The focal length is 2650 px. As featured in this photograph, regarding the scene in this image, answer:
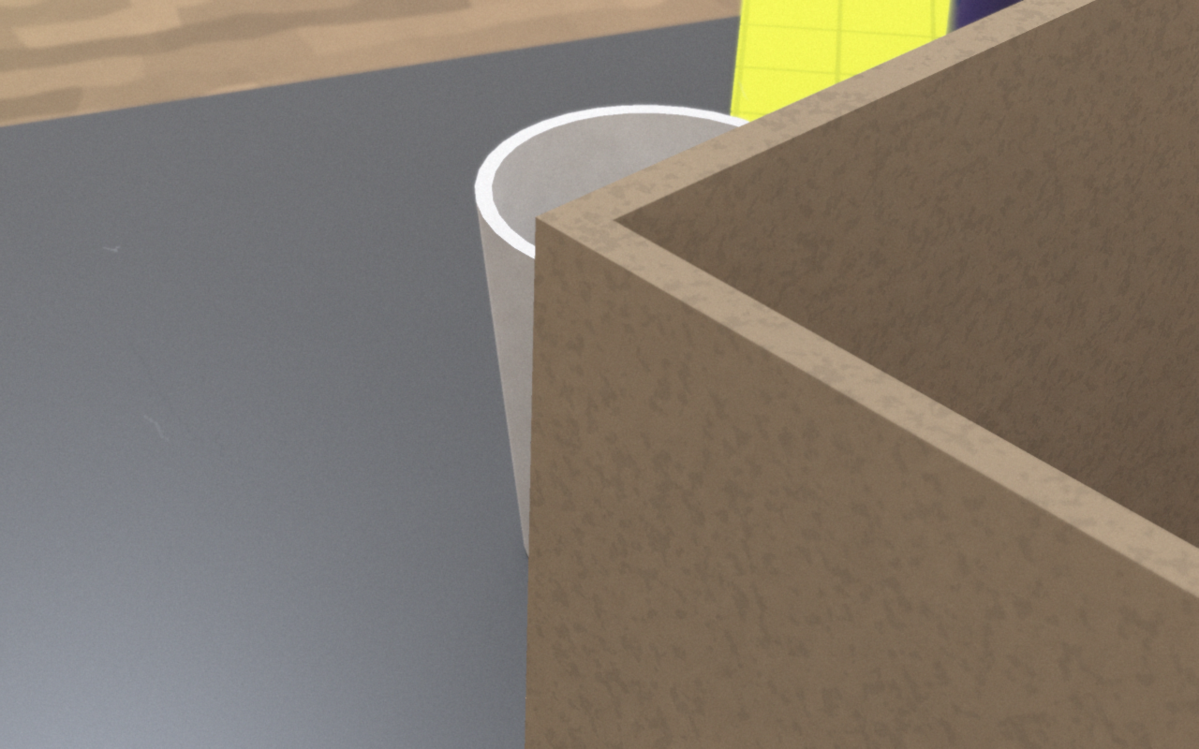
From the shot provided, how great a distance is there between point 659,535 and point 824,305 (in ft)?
0.153

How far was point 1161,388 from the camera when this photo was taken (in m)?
0.404

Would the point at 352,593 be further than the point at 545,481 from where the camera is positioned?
Yes

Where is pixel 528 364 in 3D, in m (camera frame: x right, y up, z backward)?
(-0.013, 0.002, -0.479)

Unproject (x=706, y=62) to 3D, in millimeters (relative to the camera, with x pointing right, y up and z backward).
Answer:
(28, 82, -700)

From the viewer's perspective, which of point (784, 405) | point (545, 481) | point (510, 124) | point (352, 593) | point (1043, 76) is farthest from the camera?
point (510, 124)

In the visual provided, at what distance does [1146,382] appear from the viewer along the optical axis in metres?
0.400

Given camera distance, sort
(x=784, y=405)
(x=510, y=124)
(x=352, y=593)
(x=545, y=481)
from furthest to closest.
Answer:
(x=510, y=124)
(x=352, y=593)
(x=545, y=481)
(x=784, y=405)

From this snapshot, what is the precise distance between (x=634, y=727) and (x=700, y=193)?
2.55 inches

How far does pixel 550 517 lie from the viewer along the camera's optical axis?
31.3 cm

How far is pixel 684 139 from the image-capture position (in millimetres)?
508

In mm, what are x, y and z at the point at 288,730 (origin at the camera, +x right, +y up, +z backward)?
(-56, -64, -476)

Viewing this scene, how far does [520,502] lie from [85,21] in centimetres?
194.1

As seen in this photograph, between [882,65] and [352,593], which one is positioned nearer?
[882,65]

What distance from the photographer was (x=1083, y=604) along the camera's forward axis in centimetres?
25.1

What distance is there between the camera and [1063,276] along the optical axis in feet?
1.208

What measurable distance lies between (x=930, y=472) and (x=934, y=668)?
2.3cm

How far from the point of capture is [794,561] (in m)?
0.281

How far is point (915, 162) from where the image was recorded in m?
0.330

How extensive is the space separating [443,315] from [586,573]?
0.286 metres

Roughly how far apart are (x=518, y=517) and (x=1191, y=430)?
15.9 cm

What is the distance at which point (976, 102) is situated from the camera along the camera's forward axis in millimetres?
334

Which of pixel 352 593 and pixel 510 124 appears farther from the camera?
pixel 510 124
